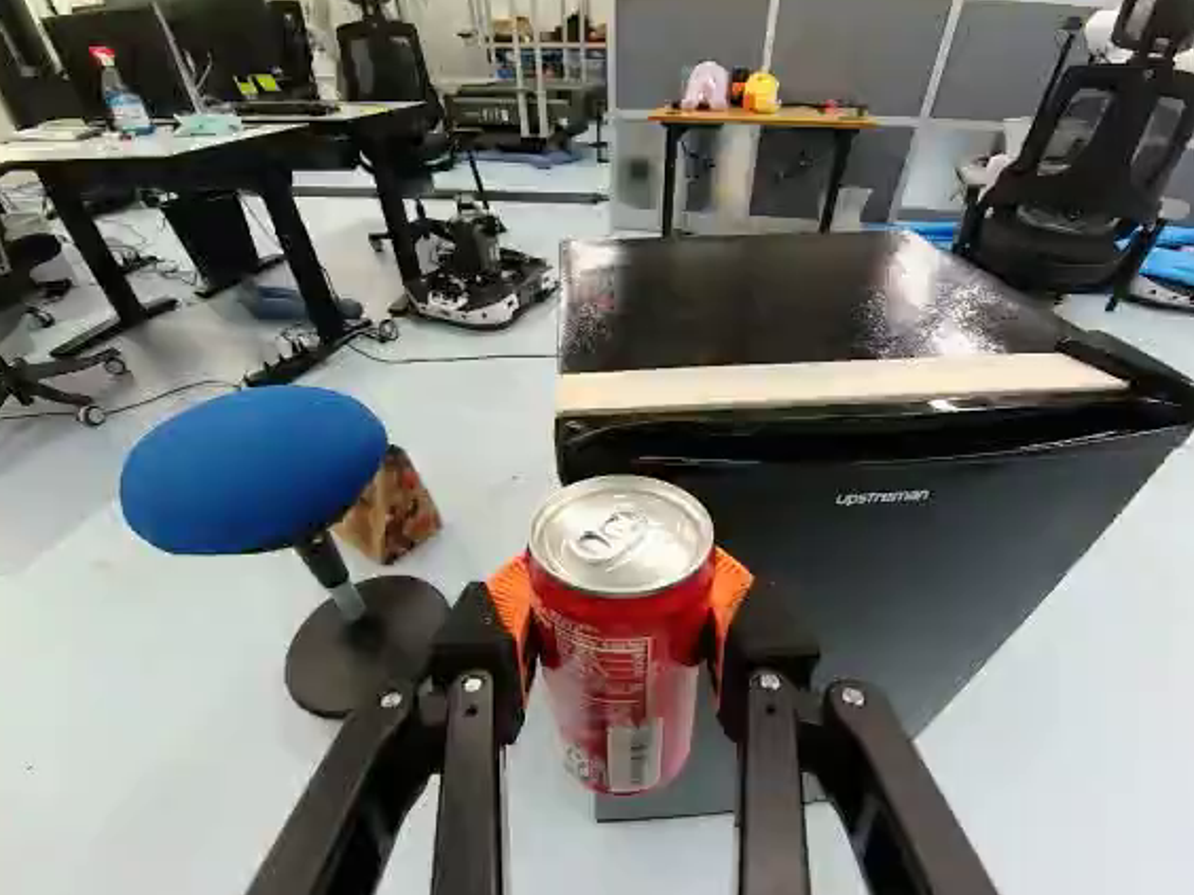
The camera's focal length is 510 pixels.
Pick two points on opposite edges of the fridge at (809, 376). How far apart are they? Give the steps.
Physical size ≈ 56.7 cm
Endpoints: (640, 239), (1060, 579)
Apparent size = √((1060 − 640)² + (579 − 239)²) = 540 px
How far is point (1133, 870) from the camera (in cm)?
77.3
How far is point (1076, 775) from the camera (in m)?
0.885
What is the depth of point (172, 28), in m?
1.534
